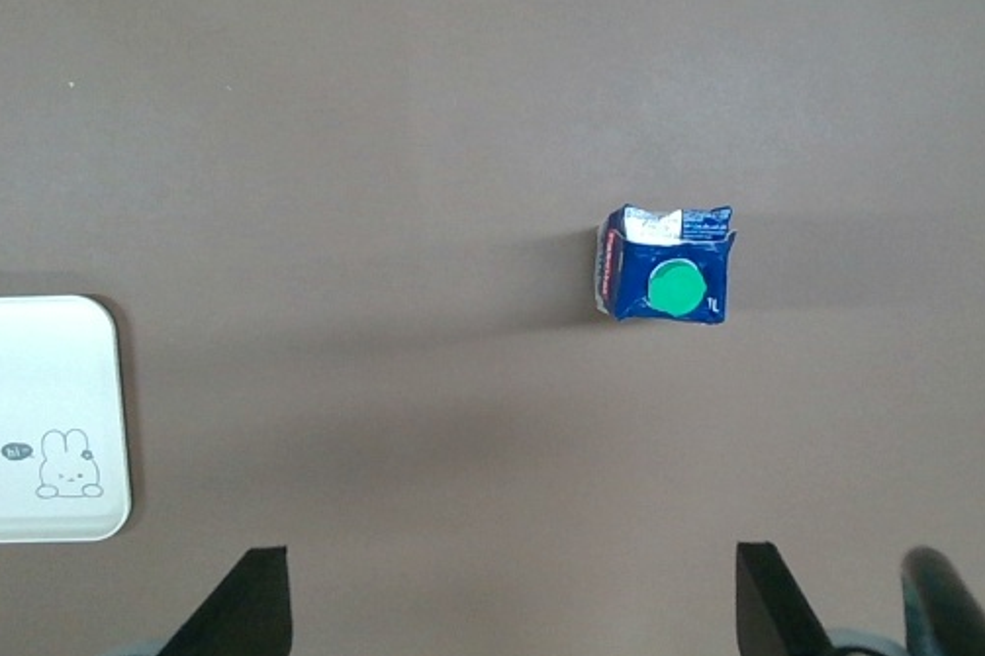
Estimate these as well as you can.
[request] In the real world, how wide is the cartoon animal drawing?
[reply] 4.8cm
